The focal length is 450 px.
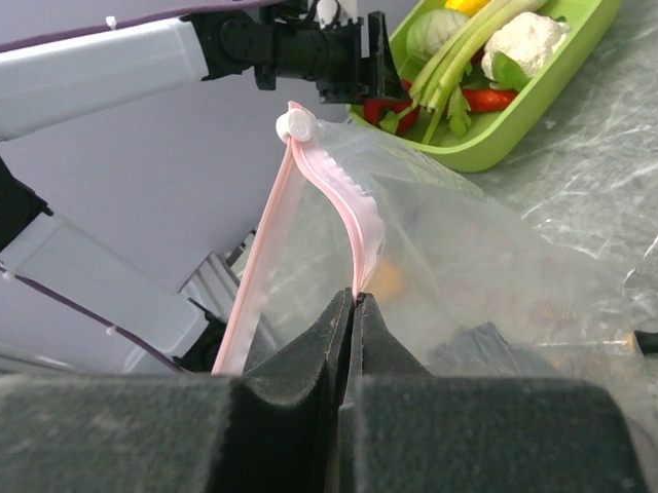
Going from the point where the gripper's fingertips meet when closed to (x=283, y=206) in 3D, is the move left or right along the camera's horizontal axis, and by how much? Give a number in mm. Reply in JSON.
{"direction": "left", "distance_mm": 30}

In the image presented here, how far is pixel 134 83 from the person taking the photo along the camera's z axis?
0.392 m

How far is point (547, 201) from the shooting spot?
475 mm

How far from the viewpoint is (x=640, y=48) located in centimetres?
49.0

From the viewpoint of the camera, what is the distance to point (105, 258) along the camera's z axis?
1.381ft

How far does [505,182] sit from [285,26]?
0.994 feet

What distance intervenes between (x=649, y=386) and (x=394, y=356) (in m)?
0.373

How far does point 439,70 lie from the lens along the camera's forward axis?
564 mm

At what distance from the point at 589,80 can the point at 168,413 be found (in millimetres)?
622

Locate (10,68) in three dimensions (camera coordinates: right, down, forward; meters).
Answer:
(-0.227, -0.128, 0.339)

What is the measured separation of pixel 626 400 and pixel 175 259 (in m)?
0.691

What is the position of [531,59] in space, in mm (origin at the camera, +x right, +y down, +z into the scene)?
(233, -216, 490)

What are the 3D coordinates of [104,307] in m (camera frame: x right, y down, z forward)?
(-0.206, 0.056, 0.431)

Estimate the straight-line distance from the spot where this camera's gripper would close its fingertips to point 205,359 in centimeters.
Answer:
39.3

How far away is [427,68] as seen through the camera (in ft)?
1.915

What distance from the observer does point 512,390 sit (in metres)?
0.032

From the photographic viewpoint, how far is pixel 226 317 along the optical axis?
0.711 m

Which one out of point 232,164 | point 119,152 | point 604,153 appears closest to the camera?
point 604,153

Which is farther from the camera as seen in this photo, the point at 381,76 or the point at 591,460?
the point at 381,76

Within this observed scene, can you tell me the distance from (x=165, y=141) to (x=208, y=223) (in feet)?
0.521

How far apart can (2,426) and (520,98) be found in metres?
0.521

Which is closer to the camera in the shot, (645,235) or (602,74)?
(645,235)

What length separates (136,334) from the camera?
45.8 centimetres

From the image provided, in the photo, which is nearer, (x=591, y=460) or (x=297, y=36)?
(x=591, y=460)

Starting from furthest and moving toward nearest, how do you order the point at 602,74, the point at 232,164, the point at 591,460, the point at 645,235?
the point at 232,164, the point at 602,74, the point at 645,235, the point at 591,460

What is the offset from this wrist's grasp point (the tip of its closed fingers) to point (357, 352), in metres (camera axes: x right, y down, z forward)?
(-0.003, 0.004, -0.058)

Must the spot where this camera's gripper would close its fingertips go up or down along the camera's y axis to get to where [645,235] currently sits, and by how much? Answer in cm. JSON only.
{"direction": "up", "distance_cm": 2.8}
